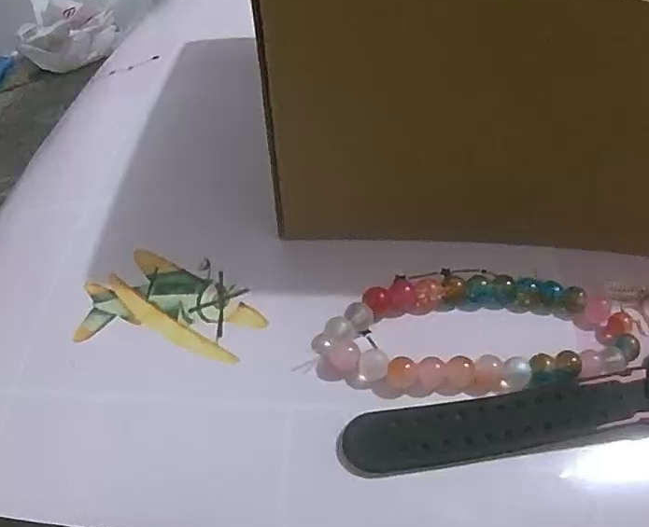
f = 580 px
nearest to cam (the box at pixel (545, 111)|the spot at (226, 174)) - The box at pixel (545, 111)
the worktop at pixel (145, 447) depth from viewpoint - 15.7 centimetres
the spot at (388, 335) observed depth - 18.2 centimetres
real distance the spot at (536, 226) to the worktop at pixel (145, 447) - 15.8 centimetres
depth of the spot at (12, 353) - 18.4 centimetres
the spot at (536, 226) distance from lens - 20.9 centimetres
